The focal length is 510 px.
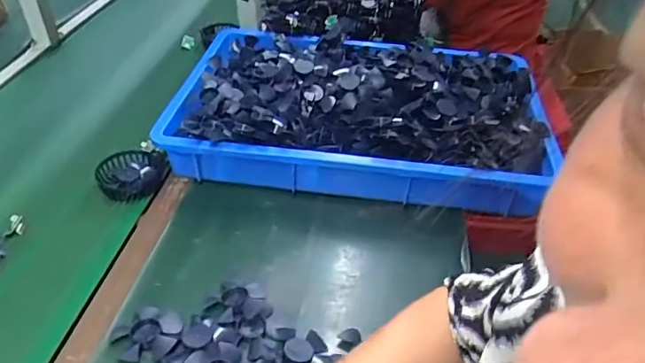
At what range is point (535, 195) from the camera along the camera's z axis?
678mm

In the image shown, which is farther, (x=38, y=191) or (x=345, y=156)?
(x=38, y=191)

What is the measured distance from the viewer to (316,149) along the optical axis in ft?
2.273

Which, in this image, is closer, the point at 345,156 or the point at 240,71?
the point at 345,156

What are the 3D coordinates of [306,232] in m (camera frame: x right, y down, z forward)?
(-0.021, 0.070, 0.702)

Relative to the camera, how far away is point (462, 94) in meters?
0.758

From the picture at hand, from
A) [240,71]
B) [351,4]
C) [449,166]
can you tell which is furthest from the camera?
[351,4]

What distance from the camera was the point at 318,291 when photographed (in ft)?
1.996

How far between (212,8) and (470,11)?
56.6 centimetres

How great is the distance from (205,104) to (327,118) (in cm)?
18.2

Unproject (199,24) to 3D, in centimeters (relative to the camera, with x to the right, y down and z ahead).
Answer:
(-27.4, -35.1, 113.8)

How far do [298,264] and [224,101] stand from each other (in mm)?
272

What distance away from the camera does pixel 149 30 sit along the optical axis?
3.934 ft

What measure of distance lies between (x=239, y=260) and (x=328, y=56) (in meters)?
0.402

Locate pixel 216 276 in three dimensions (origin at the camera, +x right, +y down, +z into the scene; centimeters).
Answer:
(-12.7, 11.4, 61.3)

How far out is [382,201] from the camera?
72.9 cm

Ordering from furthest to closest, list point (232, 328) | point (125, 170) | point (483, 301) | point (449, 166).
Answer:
point (125, 170) → point (449, 166) → point (232, 328) → point (483, 301)

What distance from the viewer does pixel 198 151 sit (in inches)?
27.24

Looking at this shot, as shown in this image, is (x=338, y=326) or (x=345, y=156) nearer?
(x=338, y=326)

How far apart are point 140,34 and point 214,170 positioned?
0.641 metres

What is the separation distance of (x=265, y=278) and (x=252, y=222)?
0.100 metres

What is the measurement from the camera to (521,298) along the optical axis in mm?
327

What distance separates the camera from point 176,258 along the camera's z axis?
2.074 feet
